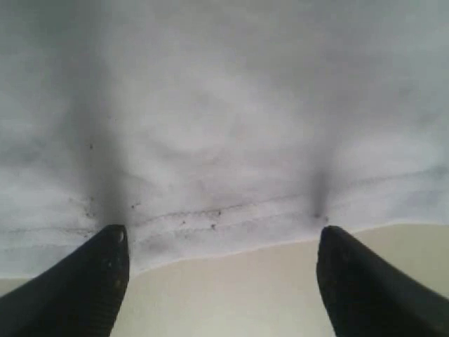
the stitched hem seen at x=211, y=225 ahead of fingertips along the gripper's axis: 1.9 cm.
